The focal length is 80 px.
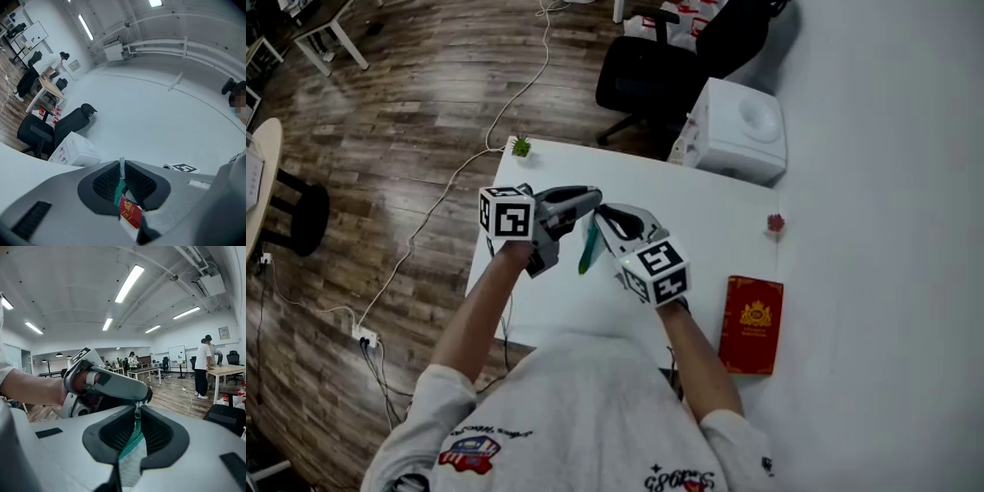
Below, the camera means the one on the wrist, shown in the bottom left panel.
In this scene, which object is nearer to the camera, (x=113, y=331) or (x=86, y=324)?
(x=86, y=324)

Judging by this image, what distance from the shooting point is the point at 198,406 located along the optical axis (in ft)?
4.466

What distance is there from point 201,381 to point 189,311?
110.81 inches

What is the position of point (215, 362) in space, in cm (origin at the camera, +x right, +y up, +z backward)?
(269.7, 15.0, -159.2)

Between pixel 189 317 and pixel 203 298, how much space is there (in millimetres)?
1974

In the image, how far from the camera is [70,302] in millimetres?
2745

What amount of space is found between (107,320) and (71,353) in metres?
3.693

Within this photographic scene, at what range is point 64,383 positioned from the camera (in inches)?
5.77

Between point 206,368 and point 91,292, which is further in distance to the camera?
point 91,292

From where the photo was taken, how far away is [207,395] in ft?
5.121

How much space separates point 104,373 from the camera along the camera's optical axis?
13.5 cm

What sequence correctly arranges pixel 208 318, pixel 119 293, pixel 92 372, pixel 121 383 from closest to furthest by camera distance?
1. pixel 121 383
2. pixel 92 372
3. pixel 119 293
4. pixel 208 318

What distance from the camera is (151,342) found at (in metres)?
6.289

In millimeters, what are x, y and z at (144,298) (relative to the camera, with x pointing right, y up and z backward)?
(739, 2770, -2598)

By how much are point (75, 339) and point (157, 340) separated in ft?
18.577

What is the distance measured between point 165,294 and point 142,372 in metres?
3.208

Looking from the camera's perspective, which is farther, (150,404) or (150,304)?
(150,304)

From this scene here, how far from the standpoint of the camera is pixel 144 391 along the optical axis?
0.357 feet

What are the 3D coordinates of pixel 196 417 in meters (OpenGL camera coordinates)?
(1.325, -0.963, -1.100)

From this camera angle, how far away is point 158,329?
5.406m

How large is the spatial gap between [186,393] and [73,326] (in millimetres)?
6477

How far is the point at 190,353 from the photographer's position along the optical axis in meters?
3.826

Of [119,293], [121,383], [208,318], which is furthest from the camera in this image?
[208,318]
